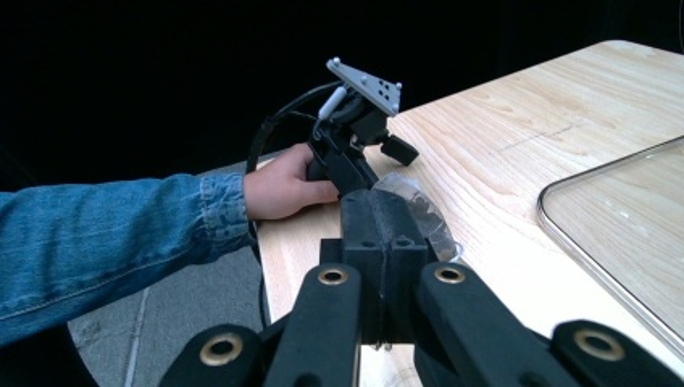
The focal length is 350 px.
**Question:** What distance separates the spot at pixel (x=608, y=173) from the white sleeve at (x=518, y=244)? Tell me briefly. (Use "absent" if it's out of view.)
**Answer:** absent

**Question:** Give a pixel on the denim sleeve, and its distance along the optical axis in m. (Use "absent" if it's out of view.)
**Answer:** (x=104, y=234), 0.311 meters

